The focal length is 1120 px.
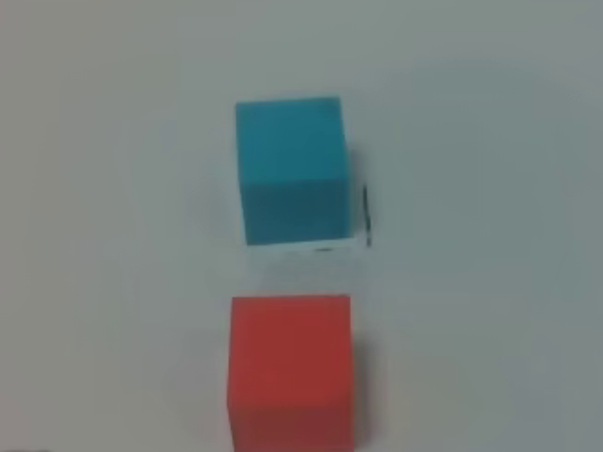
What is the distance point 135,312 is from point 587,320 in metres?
0.164

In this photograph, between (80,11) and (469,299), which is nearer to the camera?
(469,299)

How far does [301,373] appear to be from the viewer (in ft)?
1.148

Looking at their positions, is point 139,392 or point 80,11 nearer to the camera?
point 139,392

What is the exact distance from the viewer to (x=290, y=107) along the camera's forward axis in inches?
16.57

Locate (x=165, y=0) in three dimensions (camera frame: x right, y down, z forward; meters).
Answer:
(-0.061, -0.101, 0.513)

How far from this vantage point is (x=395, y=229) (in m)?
0.433

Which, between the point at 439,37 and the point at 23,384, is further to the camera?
the point at 439,37

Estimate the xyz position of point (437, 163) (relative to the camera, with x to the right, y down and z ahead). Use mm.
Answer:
(55, -26, 454)

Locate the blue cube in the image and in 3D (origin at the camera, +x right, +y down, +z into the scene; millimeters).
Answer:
(290, 166), at (-4, -21, 404)

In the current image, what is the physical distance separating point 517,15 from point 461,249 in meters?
0.138

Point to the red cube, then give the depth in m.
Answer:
[290, 371], 0.350 m

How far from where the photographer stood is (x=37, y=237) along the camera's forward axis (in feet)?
1.420

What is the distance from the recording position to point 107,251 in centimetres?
42.9

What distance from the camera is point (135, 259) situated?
42.6 cm

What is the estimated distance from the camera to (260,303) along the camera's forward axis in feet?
1.193

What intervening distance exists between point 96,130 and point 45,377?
11.4cm

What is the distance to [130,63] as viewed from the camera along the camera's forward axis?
0.488 m

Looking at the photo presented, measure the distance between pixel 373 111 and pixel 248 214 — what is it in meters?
0.088
